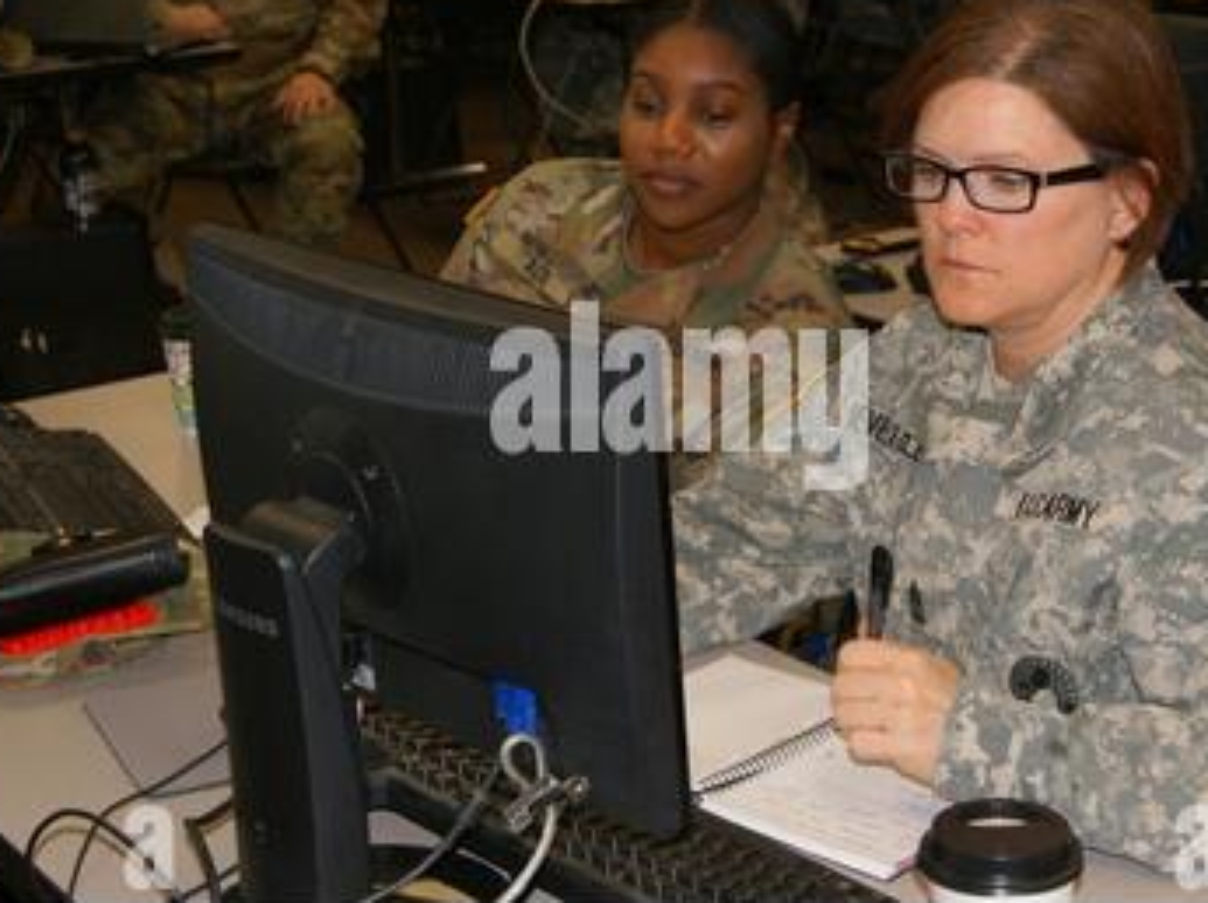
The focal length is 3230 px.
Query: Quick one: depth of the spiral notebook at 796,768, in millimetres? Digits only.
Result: 2263
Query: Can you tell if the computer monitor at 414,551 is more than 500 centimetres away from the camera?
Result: no
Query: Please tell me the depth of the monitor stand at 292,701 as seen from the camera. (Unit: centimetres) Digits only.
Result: 191.5
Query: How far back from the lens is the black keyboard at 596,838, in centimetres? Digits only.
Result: 208.5
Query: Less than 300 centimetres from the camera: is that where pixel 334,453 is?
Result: yes
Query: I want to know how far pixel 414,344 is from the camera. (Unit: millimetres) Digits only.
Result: 1895
